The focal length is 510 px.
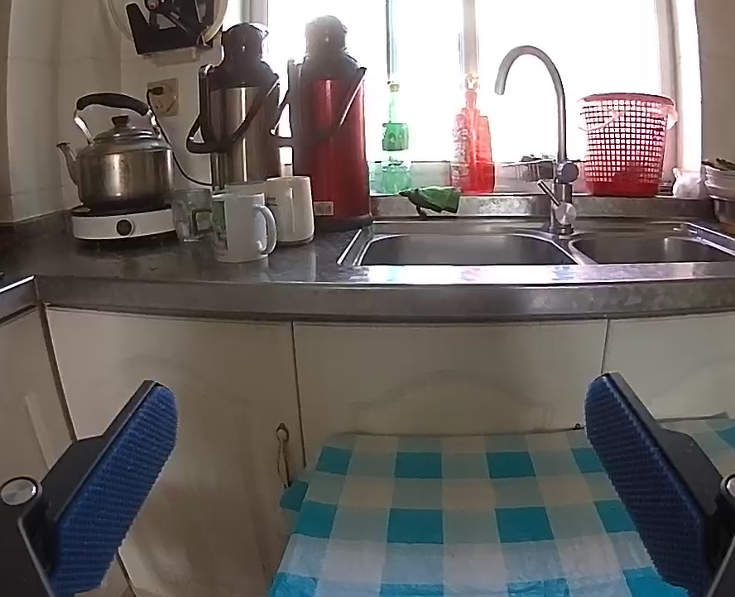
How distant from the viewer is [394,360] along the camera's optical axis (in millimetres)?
643

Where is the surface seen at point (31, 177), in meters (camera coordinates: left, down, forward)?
(0.751, -0.247, 0.930)

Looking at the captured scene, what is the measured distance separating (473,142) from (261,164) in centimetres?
48.1

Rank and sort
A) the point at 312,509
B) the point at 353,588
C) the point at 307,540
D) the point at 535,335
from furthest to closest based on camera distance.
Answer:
1. the point at 535,335
2. the point at 312,509
3. the point at 307,540
4. the point at 353,588

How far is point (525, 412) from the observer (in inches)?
25.50

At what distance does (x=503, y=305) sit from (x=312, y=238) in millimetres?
384

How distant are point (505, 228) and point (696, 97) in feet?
1.99

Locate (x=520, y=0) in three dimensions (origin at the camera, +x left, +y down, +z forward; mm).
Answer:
(-379, -729, 1059)

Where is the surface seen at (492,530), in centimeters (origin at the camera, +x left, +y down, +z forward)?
(-12.5, 24.1, 47.4)

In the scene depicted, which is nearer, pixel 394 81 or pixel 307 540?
pixel 307 540

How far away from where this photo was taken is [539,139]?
1.11 metres

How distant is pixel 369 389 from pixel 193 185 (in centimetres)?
66.5

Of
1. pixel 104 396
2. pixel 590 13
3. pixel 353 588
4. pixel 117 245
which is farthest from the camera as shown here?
pixel 590 13

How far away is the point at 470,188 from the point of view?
3.667ft

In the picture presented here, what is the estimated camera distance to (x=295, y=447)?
0.70m

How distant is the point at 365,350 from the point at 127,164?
575 mm

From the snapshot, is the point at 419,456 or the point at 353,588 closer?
the point at 353,588

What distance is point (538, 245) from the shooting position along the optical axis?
929 millimetres

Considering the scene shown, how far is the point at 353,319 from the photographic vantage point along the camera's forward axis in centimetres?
63.1

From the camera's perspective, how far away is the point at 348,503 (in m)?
0.53

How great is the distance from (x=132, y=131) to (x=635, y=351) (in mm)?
939

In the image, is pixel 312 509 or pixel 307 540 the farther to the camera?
pixel 312 509

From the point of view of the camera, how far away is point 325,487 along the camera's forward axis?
560mm
